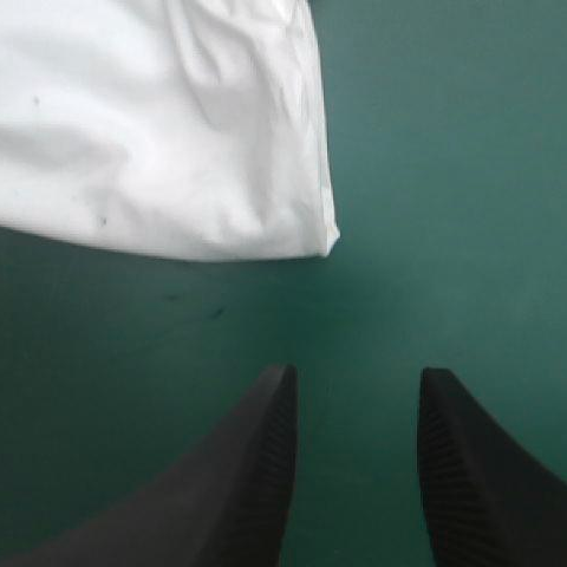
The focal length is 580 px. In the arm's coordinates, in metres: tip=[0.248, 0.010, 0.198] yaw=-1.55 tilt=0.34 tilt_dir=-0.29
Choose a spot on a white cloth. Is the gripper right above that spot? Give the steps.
White cloth: at (147, 126)
Spot straight below the gripper: (322, 320)
Gap right in the image ≈ -0.069 m
Gap up in the image ≈ 0.076 m
Image right, in the arm's axes = (cos(yaw), sin(yaw)) = (cos(-1.55), sin(-1.55)) = (0.021, -1.000)
Image up, in the arm's axes = (-sin(yaw), cos(yaw)) = (1.000, 0.021)
Move = gap right × image right + gap up × image up = -0.069 × (0.021, -1.000) + 0.076 × (1.000, 0.021) = (0.075, 0.071) m
Goal = tip + move = (0.248, 0.010) + (0.075, 0.071) = (0.323, 0.081) m
Length of the move = √(0.075² + 0.071²) = 0.103 m
Lined up (within 0.02 m)? 0.103 ≥ 0.02, so no
